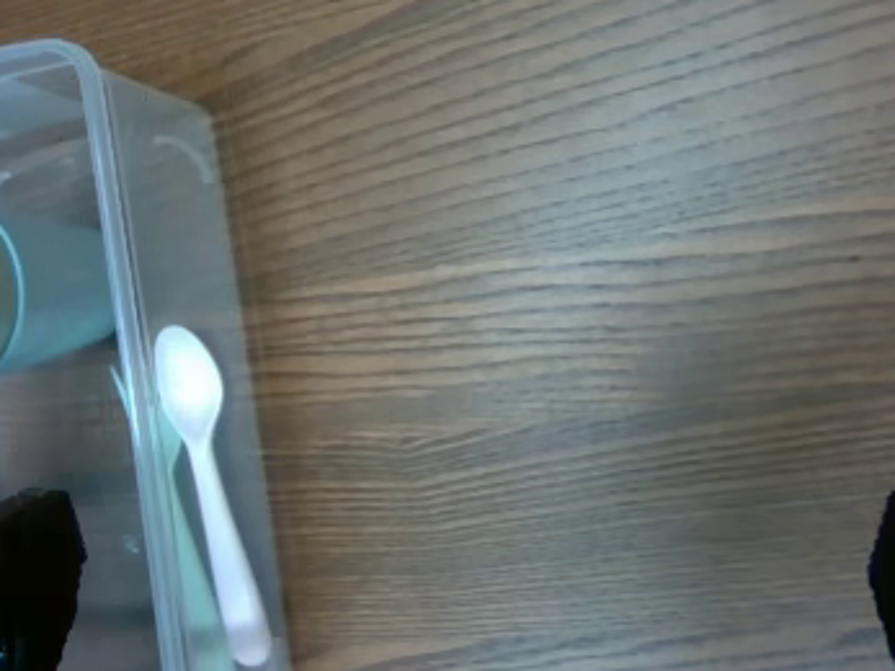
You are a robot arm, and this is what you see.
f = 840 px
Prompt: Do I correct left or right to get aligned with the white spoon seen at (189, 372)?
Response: Confirmed: left.

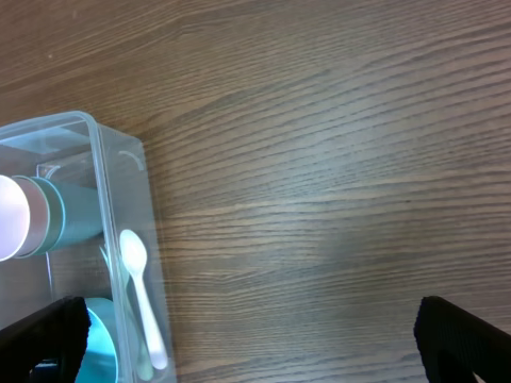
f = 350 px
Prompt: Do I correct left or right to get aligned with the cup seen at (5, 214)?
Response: Confirmed: left.

